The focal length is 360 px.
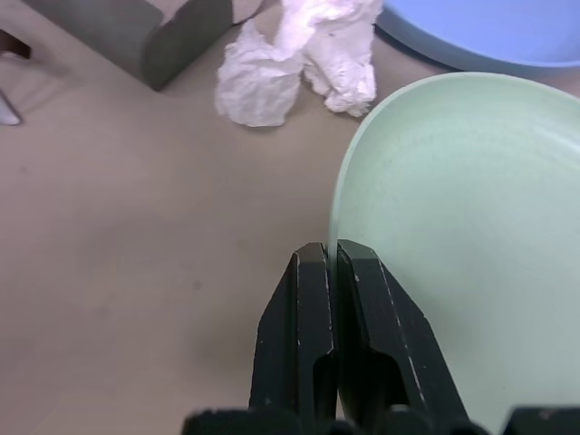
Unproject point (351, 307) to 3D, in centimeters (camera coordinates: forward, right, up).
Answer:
(7.1, 1.3, -1.8)

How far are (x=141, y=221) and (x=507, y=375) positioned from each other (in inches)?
5.59

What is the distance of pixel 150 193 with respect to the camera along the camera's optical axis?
0.150 meters

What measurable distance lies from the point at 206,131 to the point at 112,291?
8.0 cm

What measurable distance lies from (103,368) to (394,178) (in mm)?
123

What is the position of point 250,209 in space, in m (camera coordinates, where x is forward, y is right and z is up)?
(0.154, -0.015, 0.003)

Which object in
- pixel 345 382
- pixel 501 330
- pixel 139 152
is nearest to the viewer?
pixel 345 382

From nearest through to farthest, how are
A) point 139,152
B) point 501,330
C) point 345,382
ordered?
point 345,382 → point 501,330 → point 139,152

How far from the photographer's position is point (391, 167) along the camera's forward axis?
0.131 m

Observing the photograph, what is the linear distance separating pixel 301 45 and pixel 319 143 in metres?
0.048

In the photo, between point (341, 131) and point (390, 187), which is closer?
point (390, 187)

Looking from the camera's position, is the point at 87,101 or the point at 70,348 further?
the point at 87,101

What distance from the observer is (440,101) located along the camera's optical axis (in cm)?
13.8

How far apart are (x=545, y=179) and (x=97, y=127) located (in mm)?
195

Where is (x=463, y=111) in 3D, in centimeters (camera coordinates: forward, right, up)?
(14.4, 7.2, 4.3)

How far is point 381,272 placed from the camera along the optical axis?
0.252 feet

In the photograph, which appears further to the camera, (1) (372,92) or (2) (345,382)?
(1) (372,92)

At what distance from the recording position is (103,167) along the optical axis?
0.151m

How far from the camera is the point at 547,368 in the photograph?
115 mm

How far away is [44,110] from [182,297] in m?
0.107

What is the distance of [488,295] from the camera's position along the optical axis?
0.402 feet

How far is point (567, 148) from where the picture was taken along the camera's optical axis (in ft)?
0.492

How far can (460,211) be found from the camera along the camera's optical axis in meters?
0.134
